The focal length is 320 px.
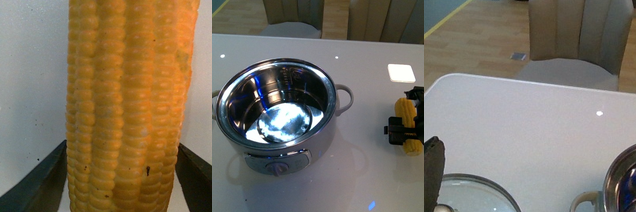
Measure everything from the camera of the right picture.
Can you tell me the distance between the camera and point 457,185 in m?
0.54

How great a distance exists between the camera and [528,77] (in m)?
1.44

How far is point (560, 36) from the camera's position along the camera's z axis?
1.54 meters

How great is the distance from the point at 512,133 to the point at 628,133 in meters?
0.25

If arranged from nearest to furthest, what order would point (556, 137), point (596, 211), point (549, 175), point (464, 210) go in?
point (596, 211), point (464, 210), point (549, 175), point (556, 137)

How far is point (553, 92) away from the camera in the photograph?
2.605ft

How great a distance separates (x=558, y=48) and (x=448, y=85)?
0.87 metres

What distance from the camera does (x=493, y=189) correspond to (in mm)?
530

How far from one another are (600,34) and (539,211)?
3.660ft

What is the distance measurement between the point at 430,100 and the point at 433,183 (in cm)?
70.7

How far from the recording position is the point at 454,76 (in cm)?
85.7

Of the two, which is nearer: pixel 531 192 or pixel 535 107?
pixel 531 192

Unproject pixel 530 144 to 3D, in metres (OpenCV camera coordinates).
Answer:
(0.001, 0.076, 0.643)

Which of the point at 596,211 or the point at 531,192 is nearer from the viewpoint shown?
the point at 596,211

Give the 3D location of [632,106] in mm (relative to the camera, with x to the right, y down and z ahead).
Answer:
(245, 1, 747)

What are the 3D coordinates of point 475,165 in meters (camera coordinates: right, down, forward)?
(-0.100, 0.109, 0.594)

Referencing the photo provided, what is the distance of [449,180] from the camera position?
0.55 m

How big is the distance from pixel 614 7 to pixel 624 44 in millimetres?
165

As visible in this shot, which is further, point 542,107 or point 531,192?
point 542,107

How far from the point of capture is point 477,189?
53.1 centimetres

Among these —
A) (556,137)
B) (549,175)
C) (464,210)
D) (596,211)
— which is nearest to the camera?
(596,211)

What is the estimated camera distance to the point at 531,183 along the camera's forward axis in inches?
21.99

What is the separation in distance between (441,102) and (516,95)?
0.18 metres
